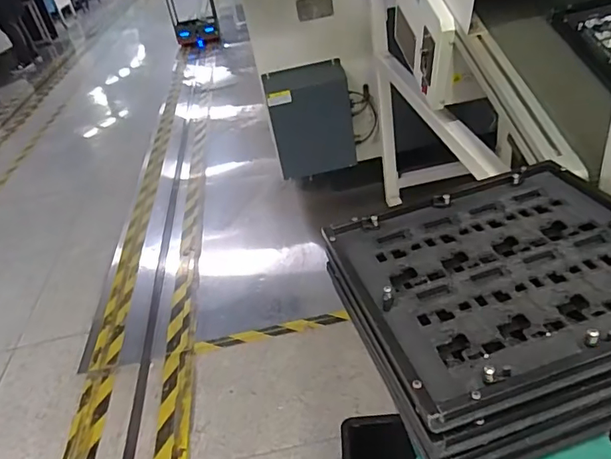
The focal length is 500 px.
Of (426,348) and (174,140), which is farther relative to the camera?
(174,140)

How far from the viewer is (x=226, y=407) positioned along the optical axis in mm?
1324

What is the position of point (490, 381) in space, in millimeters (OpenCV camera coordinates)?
(139, 114, 374)

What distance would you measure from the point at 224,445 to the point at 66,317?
822 millimetres

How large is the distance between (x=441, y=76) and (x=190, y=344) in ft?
3.48

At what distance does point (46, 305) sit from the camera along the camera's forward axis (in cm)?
179.6

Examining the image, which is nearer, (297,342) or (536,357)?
(536,357)

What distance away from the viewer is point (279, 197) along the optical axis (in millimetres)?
2097

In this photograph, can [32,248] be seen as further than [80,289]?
Yes

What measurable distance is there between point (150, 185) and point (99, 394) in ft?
4.11

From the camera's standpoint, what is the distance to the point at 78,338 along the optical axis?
1.63 m

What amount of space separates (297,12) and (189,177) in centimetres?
106.5

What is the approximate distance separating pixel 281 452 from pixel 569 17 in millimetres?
1073

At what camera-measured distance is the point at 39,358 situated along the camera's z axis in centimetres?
158.5

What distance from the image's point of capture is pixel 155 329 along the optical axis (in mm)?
1614

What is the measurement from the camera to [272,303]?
1619 millimetres

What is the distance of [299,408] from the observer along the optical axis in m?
1.28

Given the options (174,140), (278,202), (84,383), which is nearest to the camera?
(84,383)

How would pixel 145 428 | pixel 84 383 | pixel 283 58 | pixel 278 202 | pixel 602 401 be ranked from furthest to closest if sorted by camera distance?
pixel 278 202, pixel 283 58, pixel 84 383, pixel 145 428, pixel 602 401

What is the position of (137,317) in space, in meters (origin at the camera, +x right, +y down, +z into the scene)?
(-0.567, 0.297, 1.677)

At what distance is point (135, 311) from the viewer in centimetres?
170.3

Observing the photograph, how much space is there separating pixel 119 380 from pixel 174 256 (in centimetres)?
56.9

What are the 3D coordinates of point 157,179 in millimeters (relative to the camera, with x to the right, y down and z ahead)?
(-749, -254, 2514)
